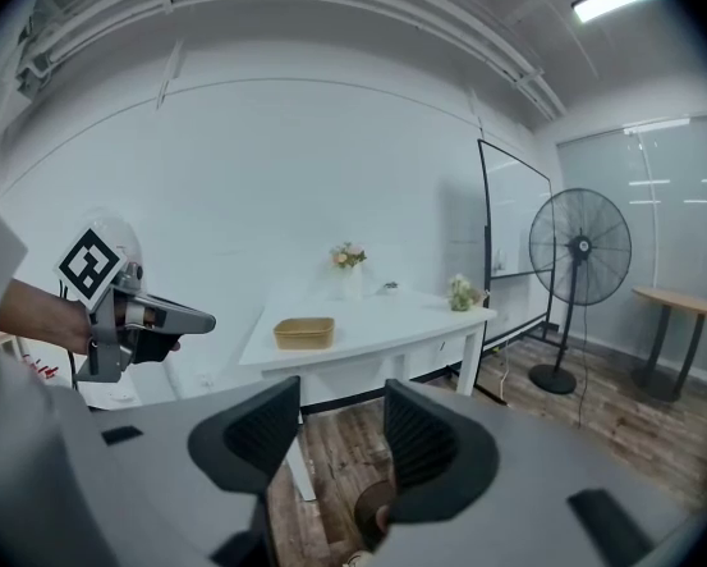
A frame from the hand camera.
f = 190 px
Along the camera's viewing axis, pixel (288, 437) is nine centimetres out.
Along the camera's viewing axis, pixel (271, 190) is ninety-one centimetres out.
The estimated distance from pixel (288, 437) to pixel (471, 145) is two hundred four centimetres.
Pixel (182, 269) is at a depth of eighty-one centimetres.
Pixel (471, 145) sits one hundred thirty centimetres from the camera.
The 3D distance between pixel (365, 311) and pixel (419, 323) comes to twenty-four centimetres.
